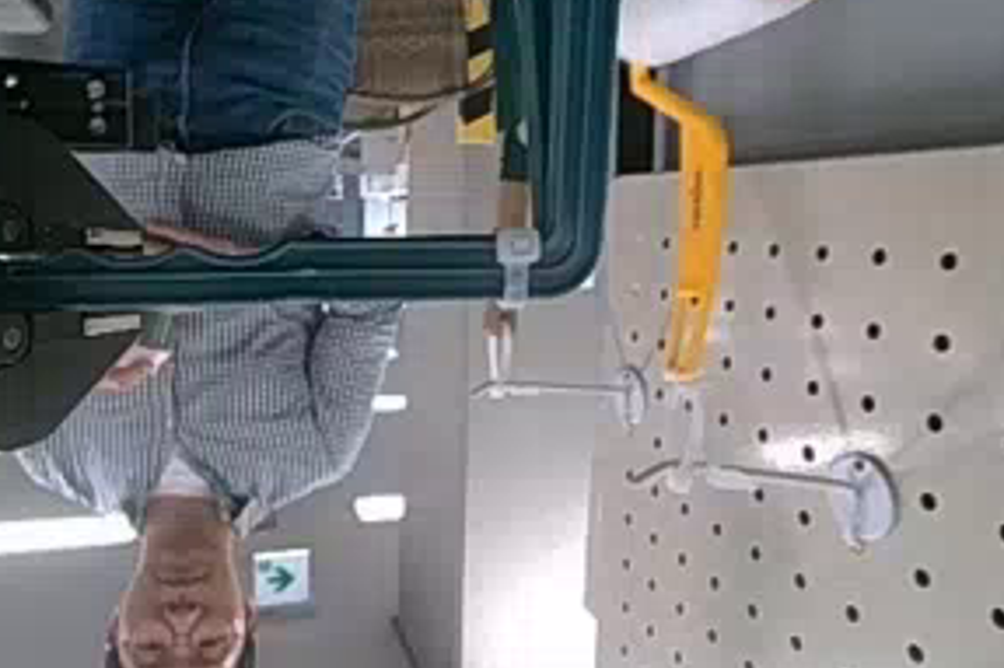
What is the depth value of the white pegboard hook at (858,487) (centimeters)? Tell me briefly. Maybe 30.0 centimeters.
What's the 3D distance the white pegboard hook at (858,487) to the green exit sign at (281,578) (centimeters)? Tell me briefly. 353.0 centimeters
